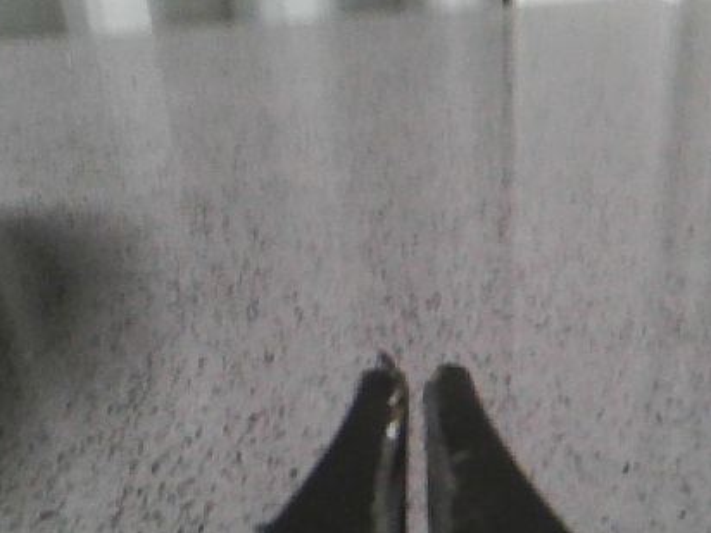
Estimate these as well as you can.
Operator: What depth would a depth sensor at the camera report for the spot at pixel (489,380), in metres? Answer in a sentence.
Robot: The camera sees the spot at pixel (489,380) at a depth of 0.252 m.
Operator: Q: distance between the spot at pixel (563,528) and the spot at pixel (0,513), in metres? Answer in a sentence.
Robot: Measured in 3D, the distance from the spot at pixel (563,528) to the spot at pixel (0,513) is 0.186 m.
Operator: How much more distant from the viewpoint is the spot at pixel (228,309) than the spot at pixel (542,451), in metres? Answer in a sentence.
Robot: The range offset of the spot at pixel (228,309) beyond the spot at pixel (542,451) is 0.071 m.
